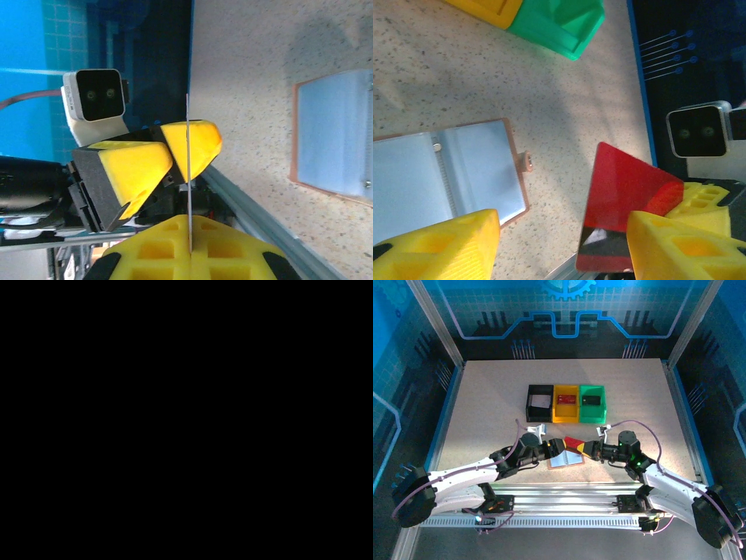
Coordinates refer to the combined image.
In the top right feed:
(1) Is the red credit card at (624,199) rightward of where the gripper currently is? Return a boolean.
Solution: True
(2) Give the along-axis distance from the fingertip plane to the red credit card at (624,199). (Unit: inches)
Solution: 0.7 inches
